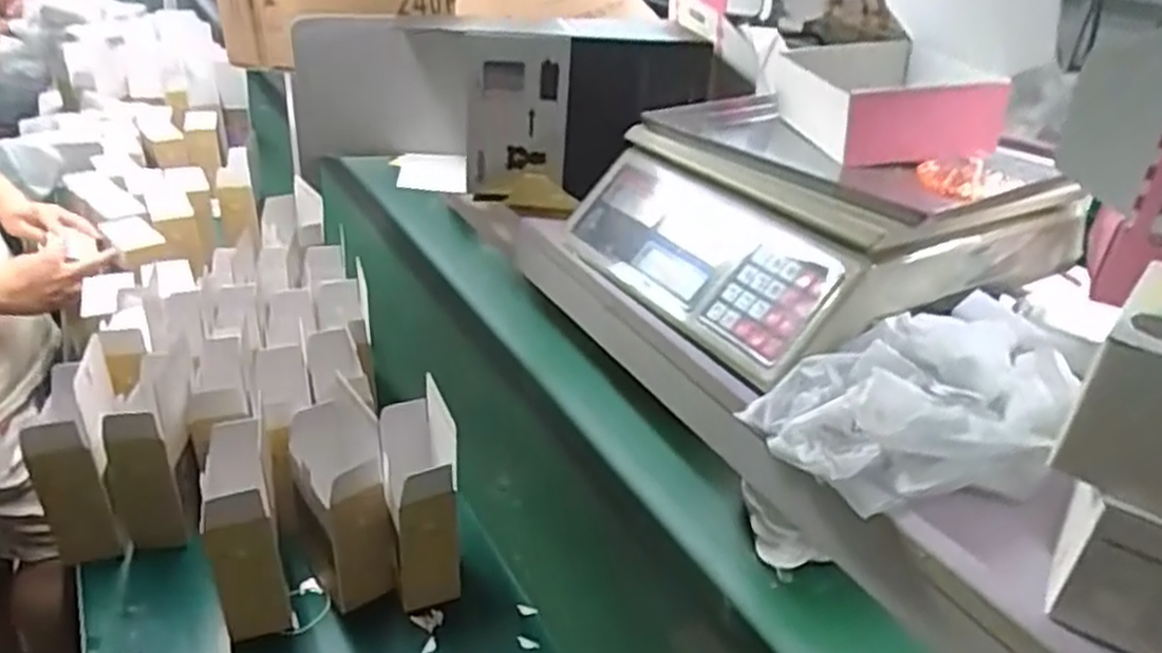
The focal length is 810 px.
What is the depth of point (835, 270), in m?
0.600
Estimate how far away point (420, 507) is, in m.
0.875
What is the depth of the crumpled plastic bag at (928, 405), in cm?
47.8
